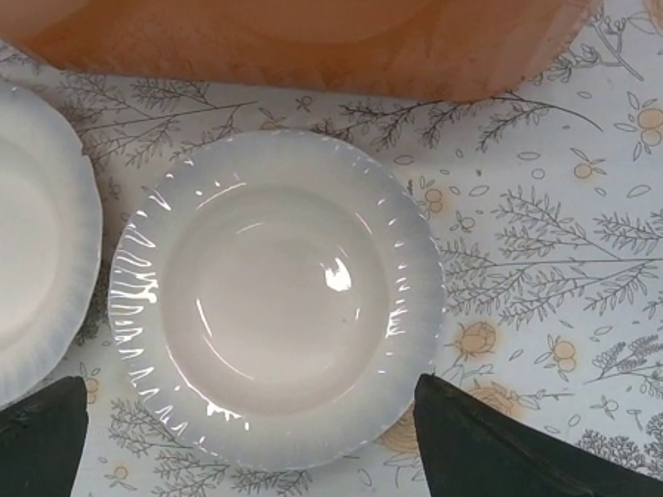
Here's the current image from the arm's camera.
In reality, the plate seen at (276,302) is 17.6 centimeters wide.
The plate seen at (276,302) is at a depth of 33.5 centimeters.
